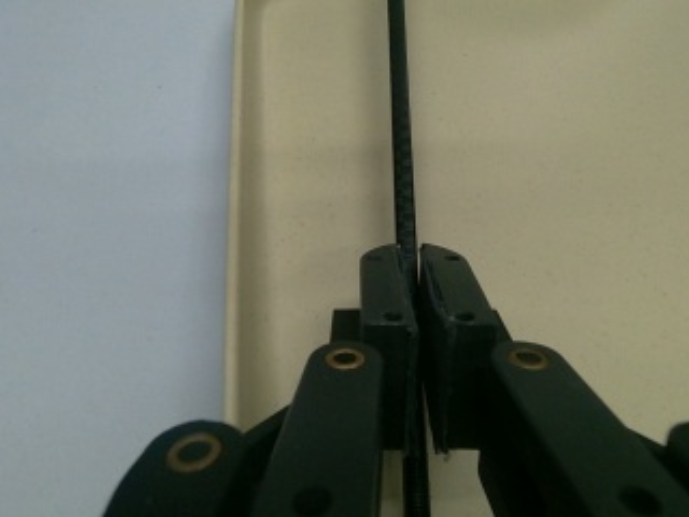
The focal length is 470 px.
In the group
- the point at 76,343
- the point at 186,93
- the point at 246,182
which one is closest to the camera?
the point at 76,343

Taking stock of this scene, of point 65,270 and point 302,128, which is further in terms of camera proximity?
point 302,128

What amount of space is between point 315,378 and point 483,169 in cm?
10.3

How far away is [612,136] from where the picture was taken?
15.3 cm

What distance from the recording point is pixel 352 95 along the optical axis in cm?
15.9

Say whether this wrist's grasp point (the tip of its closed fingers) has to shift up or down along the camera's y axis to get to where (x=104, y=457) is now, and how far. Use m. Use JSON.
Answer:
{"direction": "down", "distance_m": 0.035}

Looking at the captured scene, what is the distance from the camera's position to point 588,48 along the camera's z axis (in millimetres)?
176

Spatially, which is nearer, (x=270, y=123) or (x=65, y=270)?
(x=65, y=270)

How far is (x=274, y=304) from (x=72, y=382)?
0.162ft

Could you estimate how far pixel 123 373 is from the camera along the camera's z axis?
0.365 ft

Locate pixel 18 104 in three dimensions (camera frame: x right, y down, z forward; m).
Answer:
(-0.106, -0.050, 0.155)

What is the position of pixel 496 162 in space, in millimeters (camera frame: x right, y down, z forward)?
(48, -30, 146)

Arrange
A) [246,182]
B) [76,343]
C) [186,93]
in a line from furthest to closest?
[186,93], [246,182], [76,343]

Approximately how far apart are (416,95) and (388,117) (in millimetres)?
15

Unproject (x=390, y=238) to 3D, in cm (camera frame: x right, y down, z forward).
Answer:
(1.3, -0.6, 13.3)

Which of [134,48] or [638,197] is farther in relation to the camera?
[134,48]

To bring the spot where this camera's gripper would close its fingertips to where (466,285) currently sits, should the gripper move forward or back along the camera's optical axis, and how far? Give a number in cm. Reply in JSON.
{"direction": "back", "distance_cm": 3.0}

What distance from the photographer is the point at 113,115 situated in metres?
0.153

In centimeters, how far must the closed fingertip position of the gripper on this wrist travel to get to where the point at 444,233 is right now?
2.9

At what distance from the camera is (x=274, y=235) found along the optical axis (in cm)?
13.1

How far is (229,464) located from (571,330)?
0.323 feet

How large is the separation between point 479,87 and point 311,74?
59 mm

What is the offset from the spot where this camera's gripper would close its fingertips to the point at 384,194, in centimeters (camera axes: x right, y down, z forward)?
(-0.2, -2.6, 2.6)

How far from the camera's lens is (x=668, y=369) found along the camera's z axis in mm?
115

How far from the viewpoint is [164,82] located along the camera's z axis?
0.162 metres

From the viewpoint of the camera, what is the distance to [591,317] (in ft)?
0.399

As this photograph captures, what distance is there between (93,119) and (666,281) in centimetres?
18.0
